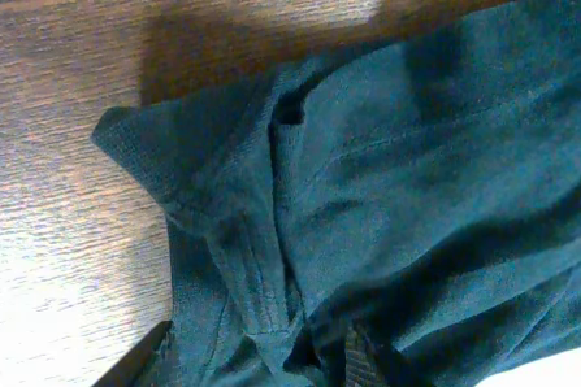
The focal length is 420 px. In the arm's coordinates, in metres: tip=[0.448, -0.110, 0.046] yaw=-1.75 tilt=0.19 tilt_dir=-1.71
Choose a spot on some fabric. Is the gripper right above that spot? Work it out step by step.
Fabric: at (436, 181)
Going straight down, the gripper lands at: (238, 244)
Error right in the image ≈ 0.069 m
Error up in the image ≈ 0.013 m
Image right, in the arm's axes = (cos(yaw), sin(yaw)) = (cos(-1.75), sin(-1.75)) = (-0.178, -0.984)
Image up, in the arm's axes = (-sin(yaw), cos(yaw)) = (0.984, -0.178)
Move = error right × image right + error up × image up = 0.069 × (-0.178, -0.984) + 0.013 × (0.984, -0.178) = (0.001, -0.070) m
New position = tip + move = (0.448, -0.110) + (0.001, -0.070) = (0.449, -0.180) m
Distance to move = √(0.001² + (-0.070)²) = 0.070 m
Lined up (within 0.02 m)? 0.070 ≥ 0.02, so no
